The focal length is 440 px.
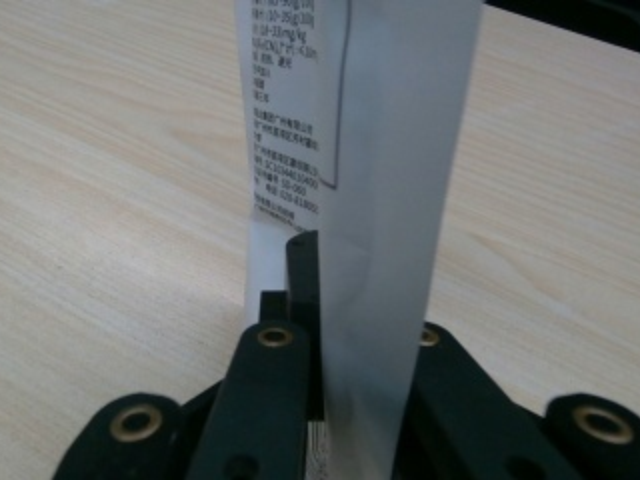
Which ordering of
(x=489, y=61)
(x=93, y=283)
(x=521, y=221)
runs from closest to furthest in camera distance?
(x=93, y=283) < (x=521, y=221) < (x=489, y=61)

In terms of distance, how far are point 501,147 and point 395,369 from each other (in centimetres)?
24.0

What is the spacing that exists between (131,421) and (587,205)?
26.0 centimetres

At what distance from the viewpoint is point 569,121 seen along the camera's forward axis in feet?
1.020

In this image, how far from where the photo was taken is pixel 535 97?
0.326m

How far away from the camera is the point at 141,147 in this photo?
206mm

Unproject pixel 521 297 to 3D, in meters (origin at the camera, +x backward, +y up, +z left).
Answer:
(-0.193, -0.024, -0.086)

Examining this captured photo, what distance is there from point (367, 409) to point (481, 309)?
5.07 inches

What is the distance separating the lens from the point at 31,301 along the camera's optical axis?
144 millimetres

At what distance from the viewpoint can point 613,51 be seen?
421mm

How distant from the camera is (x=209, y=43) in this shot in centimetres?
28.6

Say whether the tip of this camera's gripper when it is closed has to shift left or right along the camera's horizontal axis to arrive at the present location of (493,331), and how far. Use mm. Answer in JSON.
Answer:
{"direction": "right", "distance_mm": 69}

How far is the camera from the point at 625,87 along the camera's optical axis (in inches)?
14.55

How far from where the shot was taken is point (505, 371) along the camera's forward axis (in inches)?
6.62

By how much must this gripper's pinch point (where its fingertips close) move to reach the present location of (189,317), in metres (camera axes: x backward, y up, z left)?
(-0.041, -0.021, 0.047)

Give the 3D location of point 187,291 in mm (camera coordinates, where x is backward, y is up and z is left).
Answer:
(-160, -19, 50)

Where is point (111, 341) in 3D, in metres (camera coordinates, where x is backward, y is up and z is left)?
(-0.142, -0.034, 0.071)

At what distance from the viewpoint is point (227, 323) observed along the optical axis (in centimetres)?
15.5

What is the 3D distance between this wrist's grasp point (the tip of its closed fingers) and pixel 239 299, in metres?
0.061

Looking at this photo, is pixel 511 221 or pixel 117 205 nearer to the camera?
pixel 117 205

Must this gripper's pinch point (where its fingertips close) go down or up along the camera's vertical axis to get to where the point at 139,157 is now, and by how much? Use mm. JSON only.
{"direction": "up", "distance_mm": 46}

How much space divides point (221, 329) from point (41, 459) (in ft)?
0.212

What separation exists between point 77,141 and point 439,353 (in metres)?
0.197

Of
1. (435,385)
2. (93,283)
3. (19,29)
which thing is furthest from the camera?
(19,29)

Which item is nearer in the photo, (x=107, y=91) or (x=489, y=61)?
(x=107, y=91)

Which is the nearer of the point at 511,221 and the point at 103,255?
the point at 103,255

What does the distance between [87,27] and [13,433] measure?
0.255 m
